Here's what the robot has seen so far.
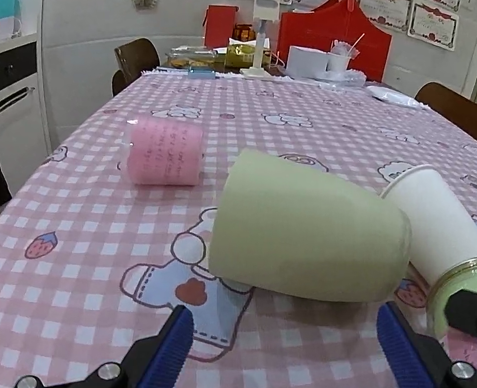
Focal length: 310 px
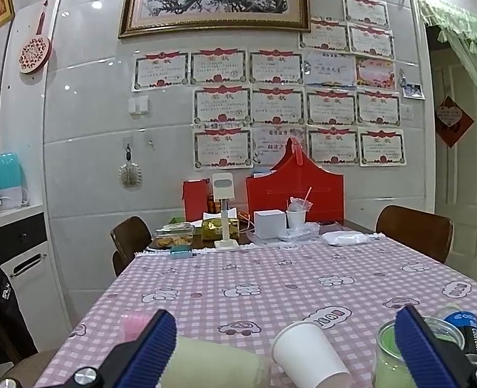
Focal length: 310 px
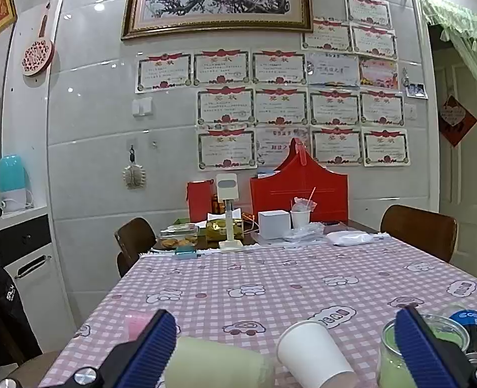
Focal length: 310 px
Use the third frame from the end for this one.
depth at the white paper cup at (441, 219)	18 centimeters
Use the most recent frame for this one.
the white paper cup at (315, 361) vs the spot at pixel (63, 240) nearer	The white paper cup at (315, 361)
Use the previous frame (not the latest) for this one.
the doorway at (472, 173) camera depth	190 centimeters
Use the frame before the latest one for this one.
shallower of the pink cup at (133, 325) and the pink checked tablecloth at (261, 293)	The pink cup
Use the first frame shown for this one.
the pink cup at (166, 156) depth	26 centimeters
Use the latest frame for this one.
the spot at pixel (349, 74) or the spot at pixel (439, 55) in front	The spot at pixel (349, 74)
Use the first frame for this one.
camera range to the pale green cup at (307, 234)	15 centimeters
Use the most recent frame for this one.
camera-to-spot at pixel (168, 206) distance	147 centimeters
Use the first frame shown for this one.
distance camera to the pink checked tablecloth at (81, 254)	20 centimeters
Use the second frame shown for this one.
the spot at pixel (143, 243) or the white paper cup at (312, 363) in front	The white paper cup at (312, 363)
